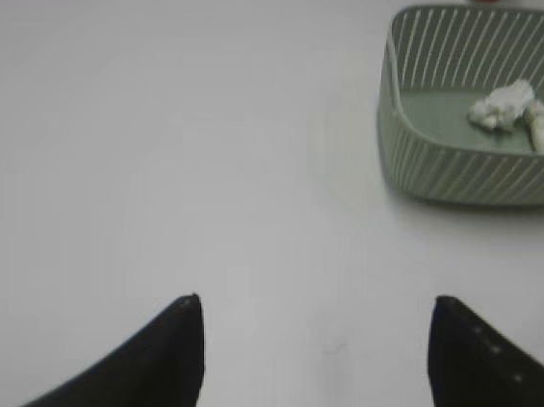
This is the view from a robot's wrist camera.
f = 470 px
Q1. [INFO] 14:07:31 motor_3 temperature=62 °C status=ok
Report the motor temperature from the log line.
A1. The motor temperature is 62 °C.

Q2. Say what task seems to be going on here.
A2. Putting crumpled items in a container

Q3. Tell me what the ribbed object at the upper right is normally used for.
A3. Holding or storing small items

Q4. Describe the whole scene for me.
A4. A mostly empty white surface fills the view, with a grey-green ribbed basket at the upper right holding crumpled whitish items. Two dark gripper fingers reach in from the bottom edge, and a bit of something red shows at the very top.

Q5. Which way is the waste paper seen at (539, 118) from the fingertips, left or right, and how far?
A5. Right by 0.207 metres

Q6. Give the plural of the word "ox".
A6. Oxen

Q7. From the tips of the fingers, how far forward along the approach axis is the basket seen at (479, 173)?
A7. About 0.229 metres

